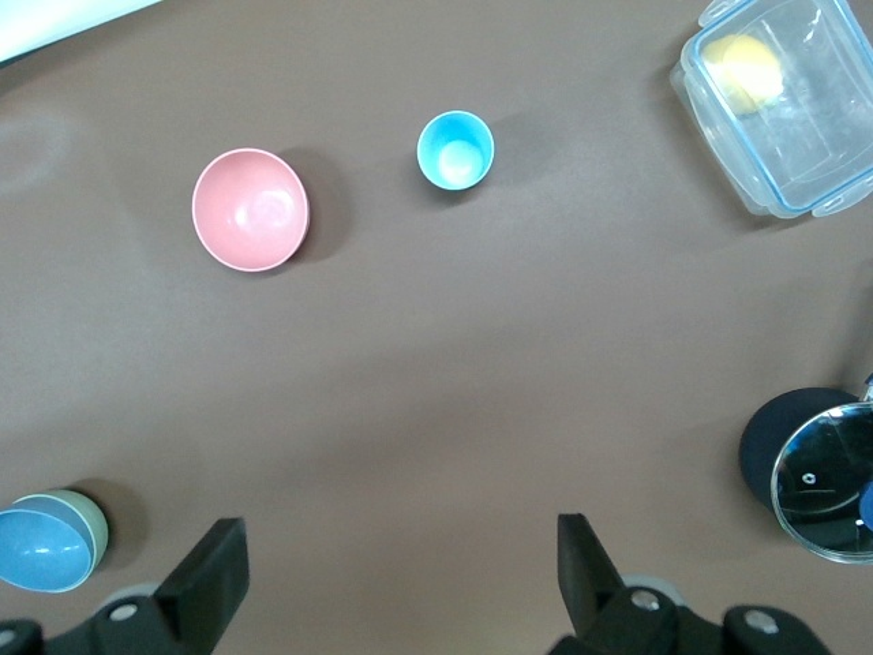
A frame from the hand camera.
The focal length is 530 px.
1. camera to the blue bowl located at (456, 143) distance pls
60 centimeters.
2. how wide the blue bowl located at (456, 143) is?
8 centimeters.
